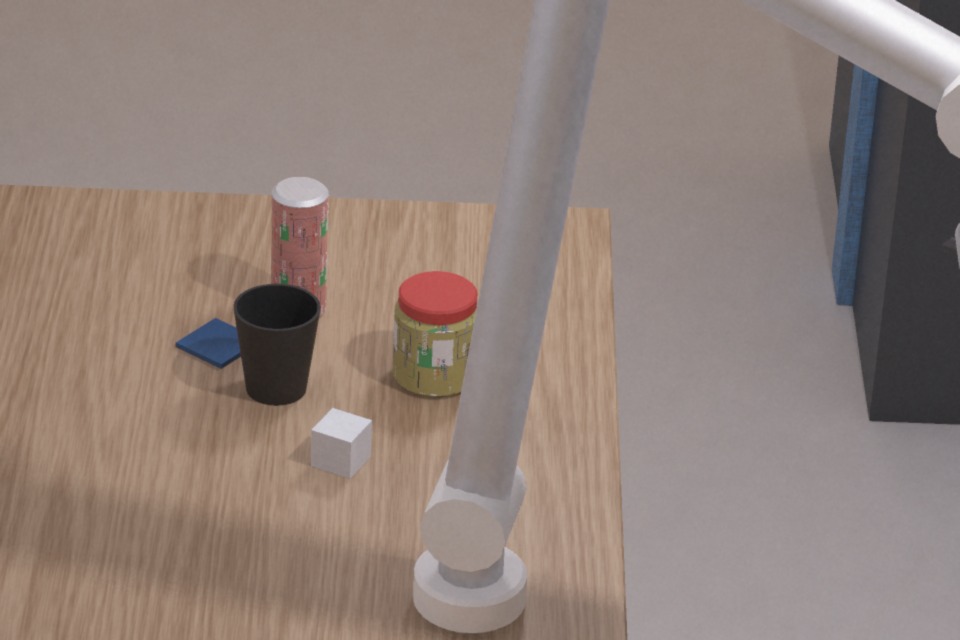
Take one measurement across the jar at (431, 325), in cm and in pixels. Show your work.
Physical size ≈ 11.5 cm
Edge pixels: (419, 394), (442, 271)
Size in the image = √((442 − 419)² + (394 − 271)²) = 125 px
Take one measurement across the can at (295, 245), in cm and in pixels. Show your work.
Physical size ≈ 5.2 cm
Edge pixels: (271, 245), (327, 246)
Size in the image = √((327 − 271)² + (246 − 245)²) = 56 px
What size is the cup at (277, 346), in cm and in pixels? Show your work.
Physical size ≈ 11.1 cm
Edge pixels: (277, 284), (277, 405)
Size in the image = 405 − 284 = 121 px
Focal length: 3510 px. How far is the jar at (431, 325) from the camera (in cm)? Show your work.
Depth = focal length × physical size ÷ size in the image = 3510 × 11.5 ÷ 125 = 322.9 cm
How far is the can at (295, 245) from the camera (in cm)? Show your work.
Depth = focal length × physical size ÷ size in the image = 3510 × 5.2 ÷ 56 = 325.9 cm
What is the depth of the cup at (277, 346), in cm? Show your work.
Depth = focal length × physical size ÷ size in the image = 3510 × 11.1 ÷ 121 = 322.0 cm
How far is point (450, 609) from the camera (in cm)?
292.3
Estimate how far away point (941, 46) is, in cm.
256.6
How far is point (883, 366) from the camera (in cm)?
458.7
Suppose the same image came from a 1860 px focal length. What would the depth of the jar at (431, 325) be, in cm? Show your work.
Depth = focal length × physical size ÷ size in the image = 1860 × 11.5 ÷ 125 = 171.1 cm
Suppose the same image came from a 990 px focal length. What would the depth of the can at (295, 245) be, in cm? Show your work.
Depth = focal length × physical size ÷ size in the image = 990 × 5.2 ÷ 56 = 91.9 cm
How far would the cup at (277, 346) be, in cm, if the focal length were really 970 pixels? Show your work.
Depth = focal length × physical size ÷ size in the image = 970 × 11.1 ÷ 121 = 89.0 cm
